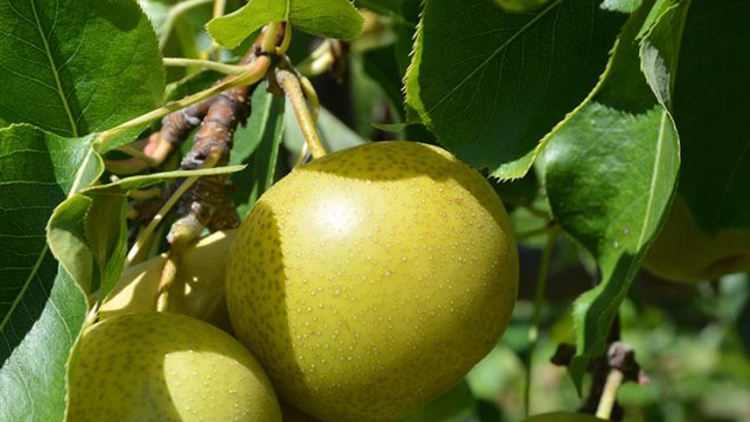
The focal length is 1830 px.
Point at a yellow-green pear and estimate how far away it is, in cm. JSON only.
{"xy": [372, 280], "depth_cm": 43.2}
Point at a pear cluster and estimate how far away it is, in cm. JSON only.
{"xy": [286, 390], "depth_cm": 45.8}
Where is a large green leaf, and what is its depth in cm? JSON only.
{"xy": [617, 172], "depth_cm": 47.7}
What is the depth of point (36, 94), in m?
0.451
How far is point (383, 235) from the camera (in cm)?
43.3
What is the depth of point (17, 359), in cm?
41.7
